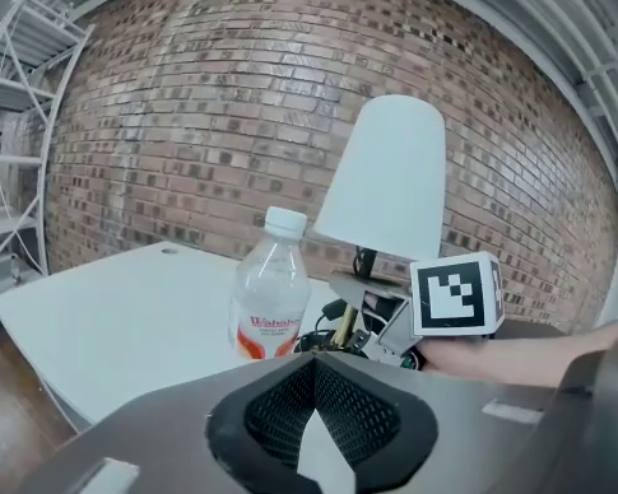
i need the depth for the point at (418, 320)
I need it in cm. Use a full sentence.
From the viewpoint of this photo, the point at (418, 320) is 14.2 cm away.
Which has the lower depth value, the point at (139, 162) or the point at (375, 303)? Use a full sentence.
Between the point at (375, 303) and the point at (139, 162), the nearer to the camera turns out to be the point at (375, 303).
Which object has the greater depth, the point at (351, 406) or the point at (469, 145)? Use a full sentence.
Given the point at (351, 406) and the point at (469, 145), the farther one from the lens is the point at (469, 145).
